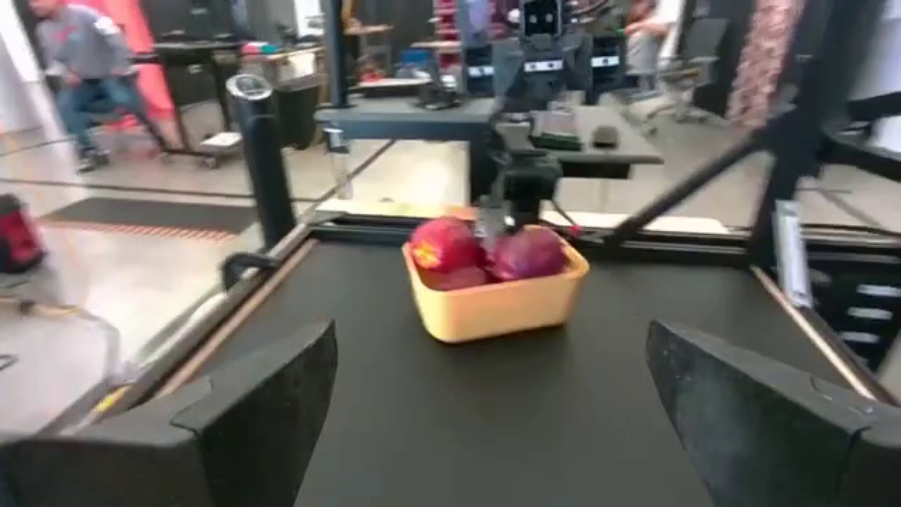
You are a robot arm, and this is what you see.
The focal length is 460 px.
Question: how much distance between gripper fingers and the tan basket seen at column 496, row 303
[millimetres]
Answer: 408

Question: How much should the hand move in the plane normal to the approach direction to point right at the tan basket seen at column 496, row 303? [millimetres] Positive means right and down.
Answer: 35, 168

